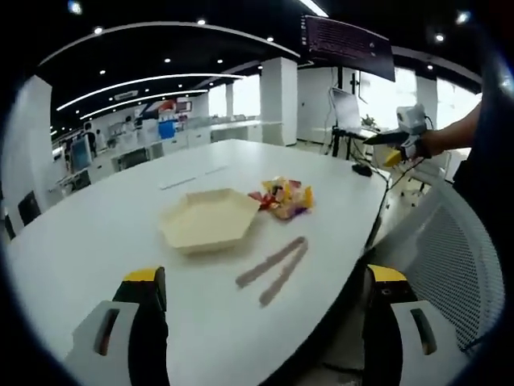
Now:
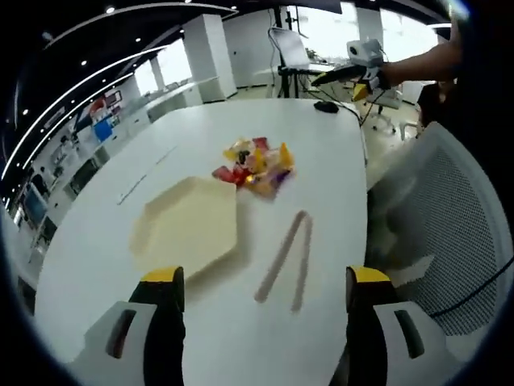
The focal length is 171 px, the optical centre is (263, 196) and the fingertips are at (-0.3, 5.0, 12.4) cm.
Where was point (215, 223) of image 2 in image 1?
[234, 224]
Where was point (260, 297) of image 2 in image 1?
[241, 283]
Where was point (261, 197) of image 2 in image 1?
[277, 220]
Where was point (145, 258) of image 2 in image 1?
[171, 228]
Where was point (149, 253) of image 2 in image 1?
[174, 226]
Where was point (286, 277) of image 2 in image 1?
[269, 276]
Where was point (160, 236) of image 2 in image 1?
[187, 219]
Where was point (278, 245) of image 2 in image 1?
[273, 253]
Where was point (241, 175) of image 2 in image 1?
[268, 201]
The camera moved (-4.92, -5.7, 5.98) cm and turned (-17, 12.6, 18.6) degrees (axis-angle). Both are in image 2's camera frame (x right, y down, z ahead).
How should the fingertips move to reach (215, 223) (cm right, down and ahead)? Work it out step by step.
Match in image 1: (234, 224)
Lens distortion: small
Corrected for the turn = (234, 224) rotated by (17, -12.6, -18.6) degrees = (197, 188)
Disparity in y = 188 - 223 = -35 px
Pixels from centre = 188 - 196 = -8 px
Depth = (focal length * move down - pixels from centre * move ahead) / disparity = (171 * (-5.7) - (-8) * 5.98) / (-35) = (-974.7 - (-47.84)) / (-35) = -926.86 / (-35) = 26.5 cm
Right of the camera ~ -7.7 cm
Down from the camera ~ 4.3 cm
Offset = (right, down, depth) - fingertips = (-7.7, 4.3, 26.5) - (-0.3, 5.0, 12.4) = (-7.4, -0.7, 14.1) cm
Between the fingers? no
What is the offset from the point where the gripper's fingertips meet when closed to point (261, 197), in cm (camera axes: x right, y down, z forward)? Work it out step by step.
Match in image 1: (277, 220)
Lens distortion: small
Corrected for the turn = (277, 220) rotated by (17, -12.6, -18.6) degrees = (238, 170)
Disparity in y = 170 - 197 = -27 px
Pixels from centre = 170 - 196 = -26 px
Depth = (focal length * move down - pixels from centre * move ahead) / disparity = (171 * (-5.7) - (-26) * 5.98) / (-27) = (-974.7 - (-155.48)) / (-27) = -819.22 / (-27) = 30.3 cm
Right of the camera = (x - centre x) * depth / focal length = (261 - 263) * 30.3 / 171 = -0.4 cm
Down from the camera = (y - centre y) * depth / focal length = (197 - 196) * 30.3 / 171 = 0.2 cm
Offset = (right, down, depth) - fingertips = (-0.4, 0.2, 30.3) - (-0.3, 5.0, 12.4) = (-0.1, -4.8, 17.9) cm
Between the fingers? no
